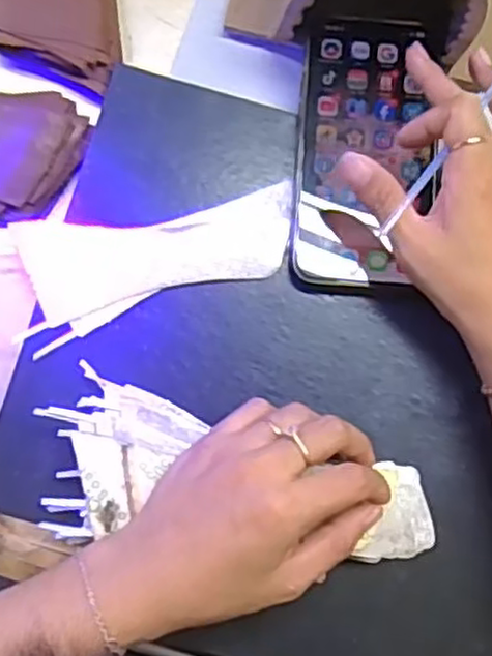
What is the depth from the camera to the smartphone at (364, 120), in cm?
42.5
